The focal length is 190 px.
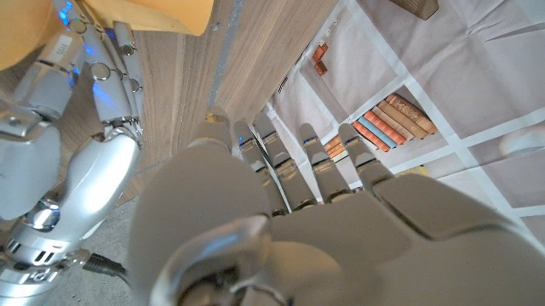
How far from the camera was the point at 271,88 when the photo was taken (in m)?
0.588

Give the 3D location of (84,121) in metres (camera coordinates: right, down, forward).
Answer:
(-0.260, -0.048, 0.268)

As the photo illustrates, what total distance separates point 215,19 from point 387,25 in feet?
1.040

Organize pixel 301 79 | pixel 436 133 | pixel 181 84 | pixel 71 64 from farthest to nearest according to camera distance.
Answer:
pixel 301 79
pixel 436 133
pixel 181 84
pixel 71 64

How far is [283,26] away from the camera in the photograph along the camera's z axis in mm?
358

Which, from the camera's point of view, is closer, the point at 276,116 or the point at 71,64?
the point at 71,64

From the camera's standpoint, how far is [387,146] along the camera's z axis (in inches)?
17.90

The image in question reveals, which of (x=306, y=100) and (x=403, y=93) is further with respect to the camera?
(x=306, y=100)

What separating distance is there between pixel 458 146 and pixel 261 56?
1.361ft

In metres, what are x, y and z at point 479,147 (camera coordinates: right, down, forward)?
(0.374, -0.017, 0.336)

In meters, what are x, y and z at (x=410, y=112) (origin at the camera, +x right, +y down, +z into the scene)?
(0.292, -0.085, 0.388)

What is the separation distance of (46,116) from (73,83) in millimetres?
25

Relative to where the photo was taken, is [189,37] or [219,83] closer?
[189,37]

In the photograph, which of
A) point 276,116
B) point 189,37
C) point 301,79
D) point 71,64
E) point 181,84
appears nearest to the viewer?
point 71,64

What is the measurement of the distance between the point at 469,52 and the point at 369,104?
0.559ft

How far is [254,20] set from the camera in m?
0.300

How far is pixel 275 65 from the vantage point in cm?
47.1

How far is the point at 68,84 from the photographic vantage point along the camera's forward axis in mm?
117

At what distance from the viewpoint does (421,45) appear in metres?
0.334

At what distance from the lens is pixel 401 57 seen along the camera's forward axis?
0.362 meters

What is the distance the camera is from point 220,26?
0.888ft

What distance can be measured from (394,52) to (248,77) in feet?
0.987

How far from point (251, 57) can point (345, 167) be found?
390mm
